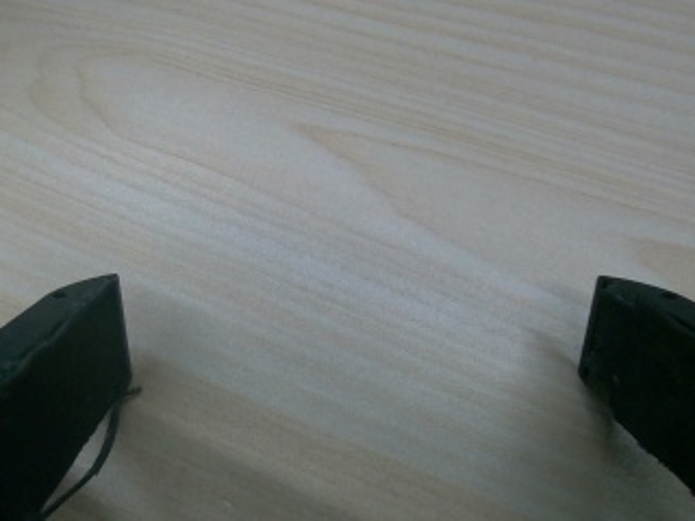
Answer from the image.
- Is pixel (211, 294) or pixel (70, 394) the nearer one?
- Pixel (70, 394)
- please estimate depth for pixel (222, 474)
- About 3.4 inches
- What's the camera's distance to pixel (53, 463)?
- About 2.3 inches
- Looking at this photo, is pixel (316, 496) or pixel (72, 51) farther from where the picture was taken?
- Pixel (72, 51)
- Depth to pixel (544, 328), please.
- About 4.1 inches
